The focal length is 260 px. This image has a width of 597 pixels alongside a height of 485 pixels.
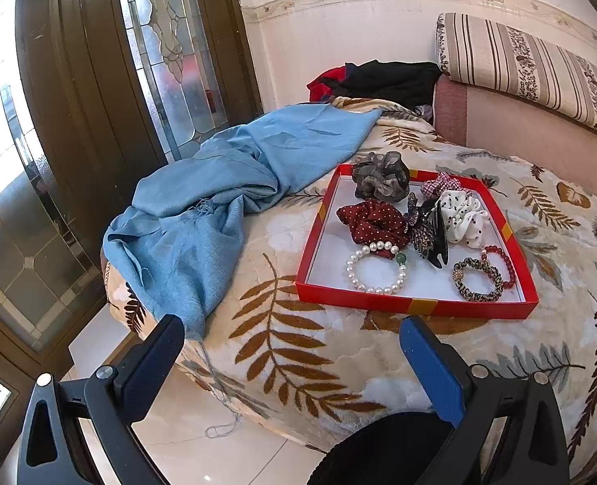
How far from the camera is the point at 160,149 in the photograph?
2.704ft

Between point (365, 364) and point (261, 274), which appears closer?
point (365, 364)

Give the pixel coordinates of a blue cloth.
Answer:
(220, 198)

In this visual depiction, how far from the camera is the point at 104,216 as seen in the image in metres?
0.70

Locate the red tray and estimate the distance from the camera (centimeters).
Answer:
[415, 303], 20.8 centimeters

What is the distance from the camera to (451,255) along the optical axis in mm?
265

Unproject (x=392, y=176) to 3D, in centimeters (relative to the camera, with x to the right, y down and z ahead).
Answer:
(13.1, -9.1, 33.0)

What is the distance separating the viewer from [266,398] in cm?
22.9

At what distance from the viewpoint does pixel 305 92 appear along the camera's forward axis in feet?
3.56

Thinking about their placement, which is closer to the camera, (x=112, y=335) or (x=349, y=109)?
(x=112, y=335)

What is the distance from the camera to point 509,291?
21.2 centimetres

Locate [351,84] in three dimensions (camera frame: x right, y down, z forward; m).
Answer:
(0.192, -0.563, 0.770)

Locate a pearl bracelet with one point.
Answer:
[377,270]

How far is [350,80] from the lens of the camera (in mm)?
773

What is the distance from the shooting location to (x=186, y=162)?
0.51m

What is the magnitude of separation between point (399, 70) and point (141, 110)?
92.1 centimetres

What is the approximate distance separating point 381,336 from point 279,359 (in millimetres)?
99

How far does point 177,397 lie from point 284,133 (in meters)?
0.79

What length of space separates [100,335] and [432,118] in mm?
1188

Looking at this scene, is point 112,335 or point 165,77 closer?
point 112,335
